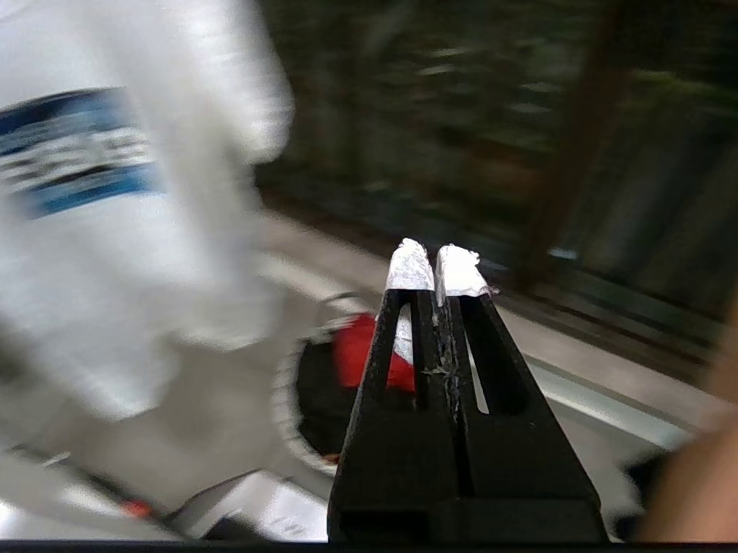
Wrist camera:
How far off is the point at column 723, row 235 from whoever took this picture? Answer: 833 millimeters.
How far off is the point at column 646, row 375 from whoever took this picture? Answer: 1116 millimeters.
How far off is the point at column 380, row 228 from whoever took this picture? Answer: 1330 millimeters.
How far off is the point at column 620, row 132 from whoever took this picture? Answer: 786 millimeters.
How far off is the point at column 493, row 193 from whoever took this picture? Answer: 1038 millimeters.
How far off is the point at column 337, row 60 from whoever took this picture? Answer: 957 millimeters.
